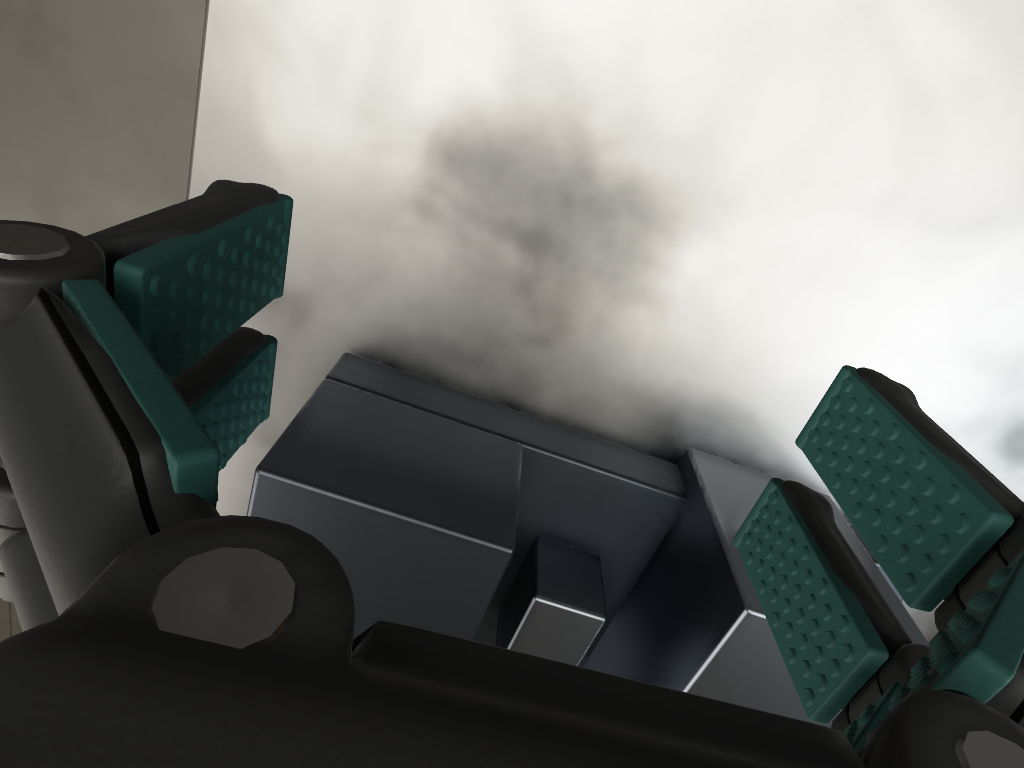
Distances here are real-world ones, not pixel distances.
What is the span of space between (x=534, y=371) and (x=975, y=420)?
0.595 ft

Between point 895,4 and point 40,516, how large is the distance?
0.242 meters

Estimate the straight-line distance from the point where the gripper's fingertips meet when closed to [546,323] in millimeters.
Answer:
111

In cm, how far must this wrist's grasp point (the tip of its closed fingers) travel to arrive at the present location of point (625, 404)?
12.9

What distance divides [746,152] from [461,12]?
0.344ft

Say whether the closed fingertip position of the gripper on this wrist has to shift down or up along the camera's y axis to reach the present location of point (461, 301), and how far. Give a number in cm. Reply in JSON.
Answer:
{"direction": "up", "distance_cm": 3.4}

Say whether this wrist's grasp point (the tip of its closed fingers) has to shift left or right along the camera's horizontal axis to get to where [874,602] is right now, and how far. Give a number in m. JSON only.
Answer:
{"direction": "right", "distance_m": 0.058}

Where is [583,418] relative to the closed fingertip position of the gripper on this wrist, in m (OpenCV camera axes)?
(0.024, 0.013, 0.126)

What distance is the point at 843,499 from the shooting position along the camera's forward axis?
11.2cm

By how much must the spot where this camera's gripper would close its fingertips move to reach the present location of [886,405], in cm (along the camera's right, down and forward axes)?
(6.1, 0.3, -2.1)

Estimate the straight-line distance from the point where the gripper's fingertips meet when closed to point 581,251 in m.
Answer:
0.109

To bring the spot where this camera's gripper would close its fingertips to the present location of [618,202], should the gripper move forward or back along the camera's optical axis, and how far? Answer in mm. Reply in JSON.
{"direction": "forward", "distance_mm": 86}

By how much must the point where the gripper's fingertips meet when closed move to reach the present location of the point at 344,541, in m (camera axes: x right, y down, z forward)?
(-0.057, 0.046, 0.053)

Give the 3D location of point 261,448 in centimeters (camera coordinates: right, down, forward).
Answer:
(-11.3, 2.9, 27.2)

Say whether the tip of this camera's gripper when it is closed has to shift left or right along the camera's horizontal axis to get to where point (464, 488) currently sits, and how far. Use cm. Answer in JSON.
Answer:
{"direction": "left", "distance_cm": 2.2}

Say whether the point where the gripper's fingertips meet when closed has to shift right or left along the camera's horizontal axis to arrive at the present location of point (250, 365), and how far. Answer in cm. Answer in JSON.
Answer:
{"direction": "left", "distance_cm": 5.7}

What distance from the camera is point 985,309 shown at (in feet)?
0.737

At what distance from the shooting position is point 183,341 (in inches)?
3.36

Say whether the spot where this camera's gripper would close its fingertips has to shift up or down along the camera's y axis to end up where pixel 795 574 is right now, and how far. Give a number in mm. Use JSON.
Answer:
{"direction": "down", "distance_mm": 37}

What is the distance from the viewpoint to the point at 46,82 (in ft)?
0.988
